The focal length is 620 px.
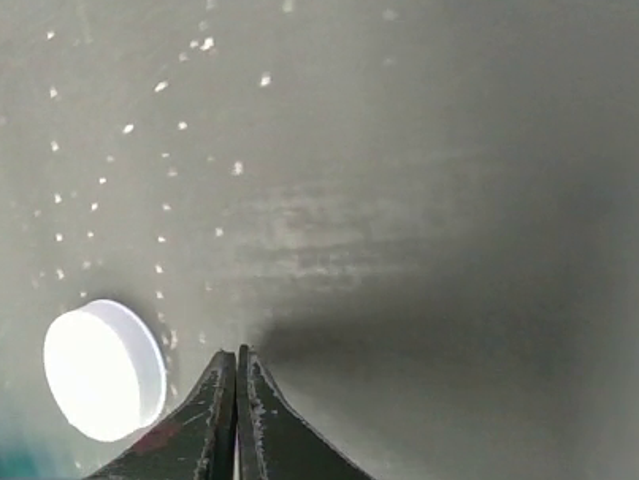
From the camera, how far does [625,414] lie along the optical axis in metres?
0.114

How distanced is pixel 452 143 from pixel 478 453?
63 mm

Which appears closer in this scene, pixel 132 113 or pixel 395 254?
pixel 395 254

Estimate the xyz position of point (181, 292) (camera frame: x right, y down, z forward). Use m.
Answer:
(-0.036, 0.014, 0.161)

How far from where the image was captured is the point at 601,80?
107 millimetres

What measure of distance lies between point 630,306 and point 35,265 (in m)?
0.164

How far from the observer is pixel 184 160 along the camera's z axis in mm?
153

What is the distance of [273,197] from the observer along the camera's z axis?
0.466 ft

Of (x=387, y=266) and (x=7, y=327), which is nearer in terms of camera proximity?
(x=387, y=266)

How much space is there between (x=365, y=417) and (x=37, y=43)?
13.5 cm

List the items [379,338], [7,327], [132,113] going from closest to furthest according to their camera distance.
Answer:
[379,338] < [132,113] < [7,327]

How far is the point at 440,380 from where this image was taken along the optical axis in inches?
5.11

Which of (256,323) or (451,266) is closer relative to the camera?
(451,266)

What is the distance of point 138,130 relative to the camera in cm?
15.8

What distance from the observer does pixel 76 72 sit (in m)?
0.166

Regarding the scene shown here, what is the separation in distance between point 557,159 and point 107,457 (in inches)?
6.21

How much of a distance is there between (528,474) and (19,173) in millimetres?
162

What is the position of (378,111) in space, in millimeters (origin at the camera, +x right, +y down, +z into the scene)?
(11, -25, 126)

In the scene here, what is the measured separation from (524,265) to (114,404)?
11.3cm

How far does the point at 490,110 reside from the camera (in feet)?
0.381

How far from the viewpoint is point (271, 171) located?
14.1 centimetres

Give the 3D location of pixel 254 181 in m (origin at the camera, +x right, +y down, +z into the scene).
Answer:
(-0.015, -0.013, 0.144)

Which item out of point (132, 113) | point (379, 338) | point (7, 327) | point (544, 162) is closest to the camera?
point (544, 162)
